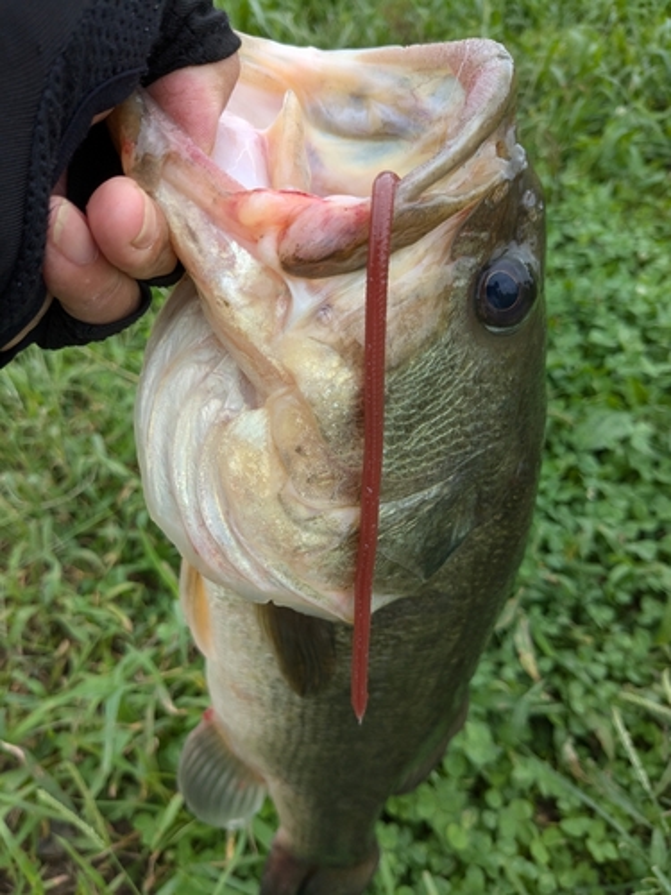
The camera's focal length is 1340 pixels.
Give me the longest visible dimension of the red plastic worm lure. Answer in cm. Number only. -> 13.5
